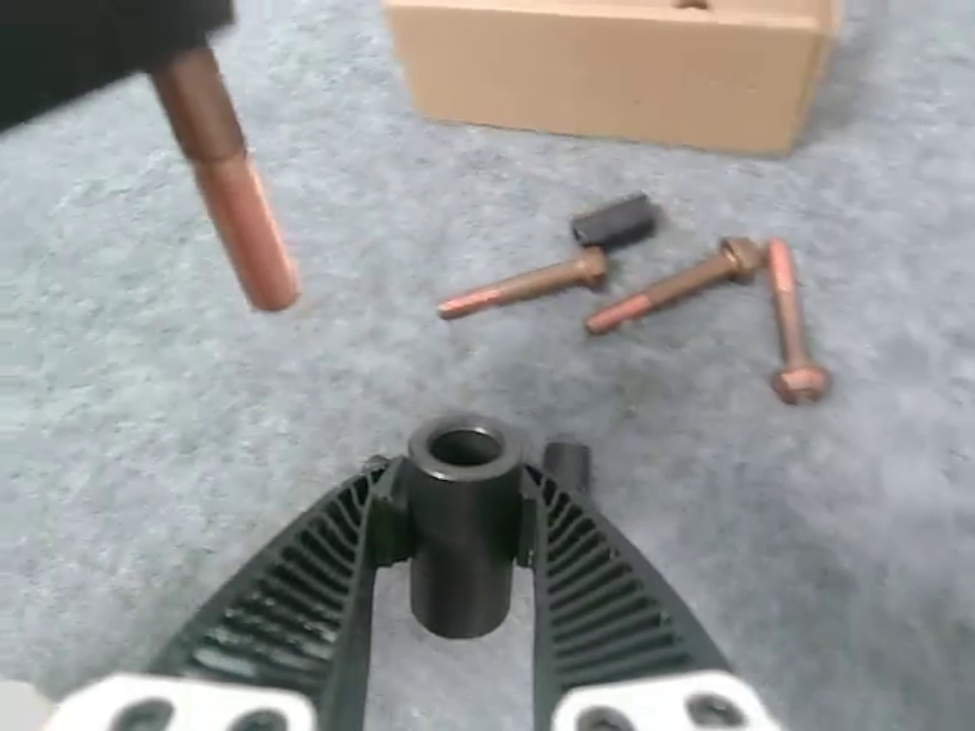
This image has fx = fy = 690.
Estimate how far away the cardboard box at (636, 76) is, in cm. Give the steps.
True size ≈ 18.4 cm
Endpoints: (407, 76), (818, 76)
Apparent size = 818 - 407 = 411 px
Distance from the camera = focal length * true size / apparent size = 690 * 18.4 / 411 = 30.9 cm
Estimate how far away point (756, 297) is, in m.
0.285
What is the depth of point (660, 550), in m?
0.244
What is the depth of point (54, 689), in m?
0.253
